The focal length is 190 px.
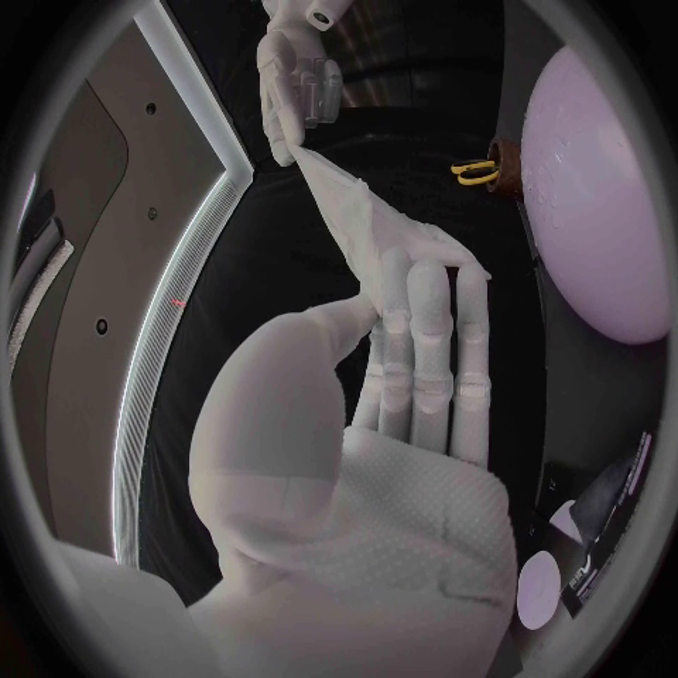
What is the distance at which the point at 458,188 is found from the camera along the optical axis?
65.9 centimetres

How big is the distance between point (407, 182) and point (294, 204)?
610 mm

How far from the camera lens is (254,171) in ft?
4.144

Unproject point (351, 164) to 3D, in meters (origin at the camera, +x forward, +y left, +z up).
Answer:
(0.894, -0.058, 0.788)

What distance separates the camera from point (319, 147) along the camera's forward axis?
100.4cm

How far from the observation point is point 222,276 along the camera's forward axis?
101.1cm

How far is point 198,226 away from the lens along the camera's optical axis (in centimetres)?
104.5

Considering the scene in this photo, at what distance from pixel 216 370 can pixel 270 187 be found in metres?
1.028

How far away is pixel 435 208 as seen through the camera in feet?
2.200

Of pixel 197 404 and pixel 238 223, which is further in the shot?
pixel 238 223

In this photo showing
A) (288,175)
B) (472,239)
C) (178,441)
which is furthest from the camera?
(288,175)

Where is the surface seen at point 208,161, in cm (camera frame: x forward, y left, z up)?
(91.7, 92.2, 100.1)

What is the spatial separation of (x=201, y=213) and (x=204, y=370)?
91.1 cm

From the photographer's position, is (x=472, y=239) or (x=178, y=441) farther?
(x=178, y=441)

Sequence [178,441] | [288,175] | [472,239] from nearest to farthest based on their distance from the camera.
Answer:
1. [472,239]
2. [178,441]
3. [288,175]

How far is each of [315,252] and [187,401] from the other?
950 mm

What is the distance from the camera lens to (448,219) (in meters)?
0.641

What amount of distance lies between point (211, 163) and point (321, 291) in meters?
1.209

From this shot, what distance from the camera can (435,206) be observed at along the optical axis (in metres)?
0.672

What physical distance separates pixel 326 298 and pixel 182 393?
958 millimetres

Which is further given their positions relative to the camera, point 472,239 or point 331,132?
point 331,132

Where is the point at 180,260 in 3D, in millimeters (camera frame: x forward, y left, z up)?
(998, 1107, 444)

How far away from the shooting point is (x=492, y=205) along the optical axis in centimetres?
59.2
